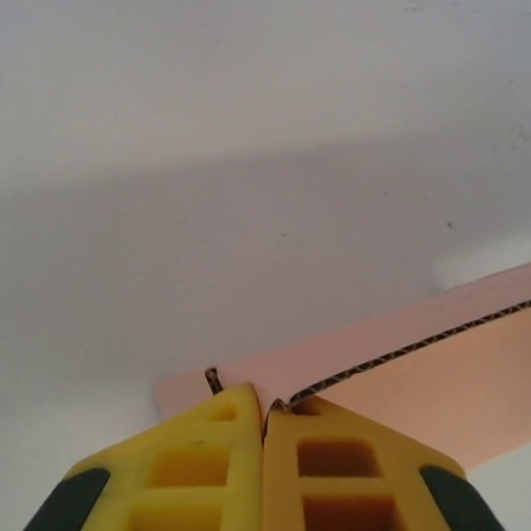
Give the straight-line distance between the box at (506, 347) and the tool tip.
8.1cm
